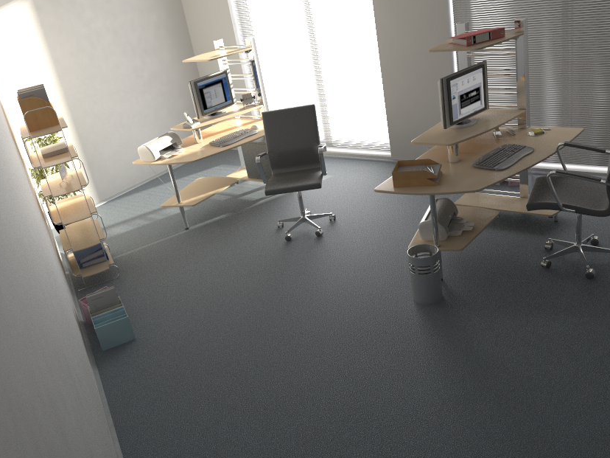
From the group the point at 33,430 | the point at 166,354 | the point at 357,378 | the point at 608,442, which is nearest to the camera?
the point at 33,430

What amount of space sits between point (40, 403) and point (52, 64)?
20.6 feet

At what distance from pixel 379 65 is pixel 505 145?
8.28 feet

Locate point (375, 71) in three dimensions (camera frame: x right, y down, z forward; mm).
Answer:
(742, -1654, 6959)

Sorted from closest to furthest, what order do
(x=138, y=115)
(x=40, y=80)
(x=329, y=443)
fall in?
(x=329, y=443), (x=40, y=80), (x=138, y=115)

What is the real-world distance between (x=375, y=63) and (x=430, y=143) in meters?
2.53

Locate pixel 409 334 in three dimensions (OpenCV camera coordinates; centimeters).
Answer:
(67, 68, 421)

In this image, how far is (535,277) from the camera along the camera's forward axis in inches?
180

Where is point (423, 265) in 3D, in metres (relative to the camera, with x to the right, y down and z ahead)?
(0.79, 0.25, 4.36)

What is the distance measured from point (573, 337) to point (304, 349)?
1.65 metres

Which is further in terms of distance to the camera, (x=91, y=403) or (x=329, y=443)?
(x=329, y=443)

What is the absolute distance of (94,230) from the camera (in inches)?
229

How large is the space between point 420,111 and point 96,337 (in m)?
3.88

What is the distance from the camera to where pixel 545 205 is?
4.37 meters

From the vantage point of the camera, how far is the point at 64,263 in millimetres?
6173

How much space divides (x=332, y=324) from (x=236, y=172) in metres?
3.35

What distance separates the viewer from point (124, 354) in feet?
15.0

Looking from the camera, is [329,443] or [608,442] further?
[329,443]

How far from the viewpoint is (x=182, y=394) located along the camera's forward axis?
13.2 feet

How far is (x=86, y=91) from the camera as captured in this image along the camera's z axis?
734 centimetres

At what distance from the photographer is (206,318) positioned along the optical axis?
15.9ft

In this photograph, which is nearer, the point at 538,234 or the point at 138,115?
the point at 538,234

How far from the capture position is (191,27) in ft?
27.2
